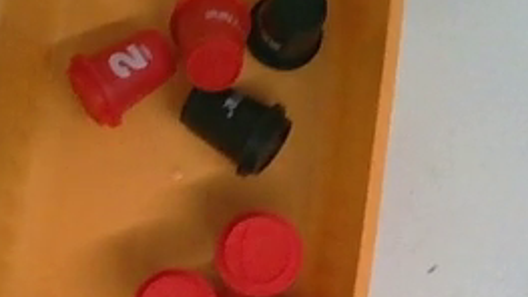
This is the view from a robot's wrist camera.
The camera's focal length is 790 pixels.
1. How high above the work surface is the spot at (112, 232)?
Its height is 0.0 centimeters.
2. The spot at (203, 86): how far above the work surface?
Its height is 3.4 centimeters.
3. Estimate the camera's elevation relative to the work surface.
The camera is at 37.0 centimeters.
